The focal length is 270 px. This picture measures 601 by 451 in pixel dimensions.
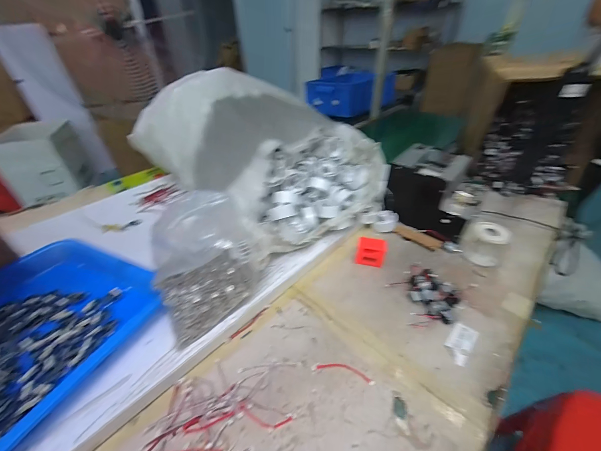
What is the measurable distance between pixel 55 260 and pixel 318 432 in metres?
0.595

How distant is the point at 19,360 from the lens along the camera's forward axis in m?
0.389

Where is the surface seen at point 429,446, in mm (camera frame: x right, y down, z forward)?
(151, 257, 312)

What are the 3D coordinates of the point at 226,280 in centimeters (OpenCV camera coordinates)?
(-11.4, 8.5, 41.5)

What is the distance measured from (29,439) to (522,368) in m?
1.807

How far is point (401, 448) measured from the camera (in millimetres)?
312

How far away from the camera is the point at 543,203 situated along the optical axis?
26.21 inches

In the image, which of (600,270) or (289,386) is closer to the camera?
(289,386)

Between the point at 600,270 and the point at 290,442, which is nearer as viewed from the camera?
the point at 290,442

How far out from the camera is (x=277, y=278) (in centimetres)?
49.0

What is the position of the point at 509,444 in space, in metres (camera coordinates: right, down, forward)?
(0.638, 0.668, 0.821)

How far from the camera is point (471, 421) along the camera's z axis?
1.075 ft

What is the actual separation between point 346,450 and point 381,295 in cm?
23.4

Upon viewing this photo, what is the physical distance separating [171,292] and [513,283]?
60.3 cm

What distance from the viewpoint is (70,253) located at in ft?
1.812

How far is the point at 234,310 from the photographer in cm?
43.5

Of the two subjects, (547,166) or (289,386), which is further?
(547,166)

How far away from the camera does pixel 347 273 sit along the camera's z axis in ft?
1.735

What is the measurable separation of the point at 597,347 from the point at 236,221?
2010 mm

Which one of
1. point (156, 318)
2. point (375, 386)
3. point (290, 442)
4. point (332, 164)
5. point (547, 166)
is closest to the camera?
point (290, 442)

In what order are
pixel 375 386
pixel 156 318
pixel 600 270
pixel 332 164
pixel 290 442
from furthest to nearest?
1. pixel 600 270
2. pixel 332 164
3. pixel 156 318
4. pixel 375 386
5. pixel 290 442

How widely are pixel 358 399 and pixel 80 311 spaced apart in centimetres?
46.7

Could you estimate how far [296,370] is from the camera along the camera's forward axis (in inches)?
15.32
